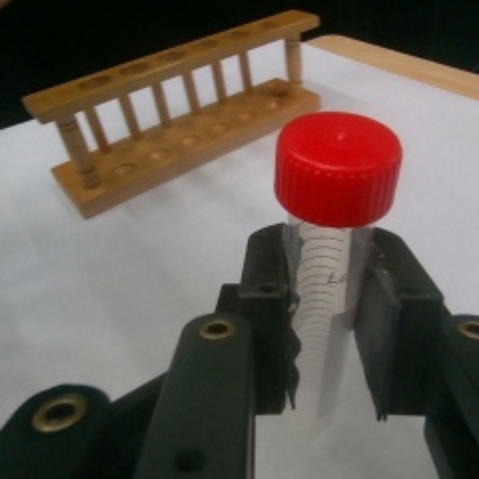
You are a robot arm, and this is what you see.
Which half of the frame is the worse place to drop a tool that must not touch the part of the wooden rack at (110,174), left or right?
[A] right [B] left
Answer:
[B] left
To get the red-capped test tube more centred, should the arm rotate the camera a bit left?
[A] yes [B] no
Answer:
[B] no
If this photo were printed on thin paper and viewed from the back against a light, which side would the red-capped test tube be on, right or left?
[A] right [B] left
Answer:
[B] left
